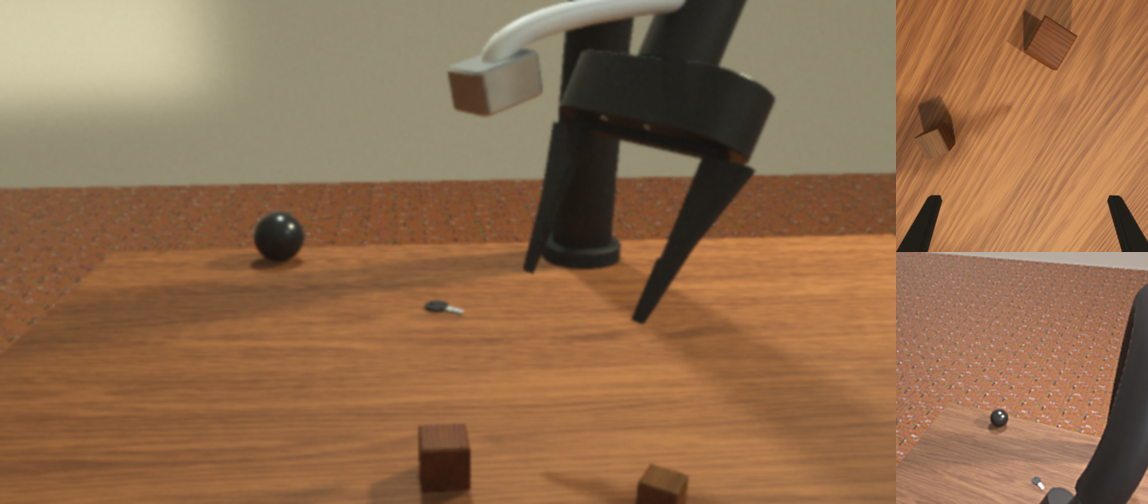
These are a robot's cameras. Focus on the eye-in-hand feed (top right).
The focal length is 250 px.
Is the cube located at x=1050, y=43 nearer the camera than the point at x=1114, y=178, or is it the reverse?
Answer: the cube located at x=1050, y=43
Range to the point at x=1126, y=178 in cm?
Answer: 25 centimetres
Would you say the point at x=1046, y=230 sits under 37 centimetres away from the camera?
Answer: yes
Which one is more distant from the lens: the point at x=1015, y=14 or the point at x=1099, y=238?
Answer: the point at x=1099, y=238
how far away is the point at x=990, y=45 from the camera in this shot
(in cm)
Answer: 22 centimetres
